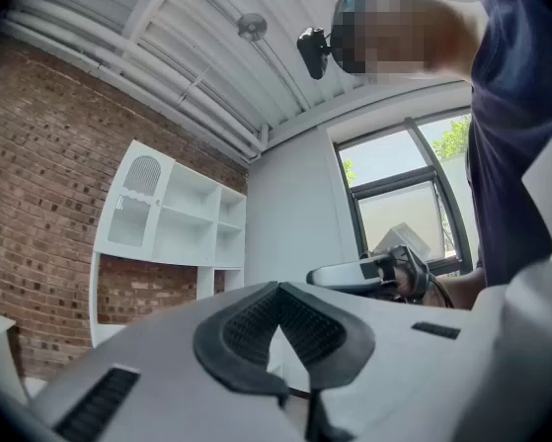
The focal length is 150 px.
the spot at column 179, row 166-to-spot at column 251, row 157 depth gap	0.8 m.
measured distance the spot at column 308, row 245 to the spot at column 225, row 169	1.3 m.
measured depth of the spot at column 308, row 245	1.3 m.
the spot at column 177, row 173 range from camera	1.0 m.
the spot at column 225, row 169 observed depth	1.7 m.
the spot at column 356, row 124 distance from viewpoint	1.3 m.
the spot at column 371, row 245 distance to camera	1.3 m.
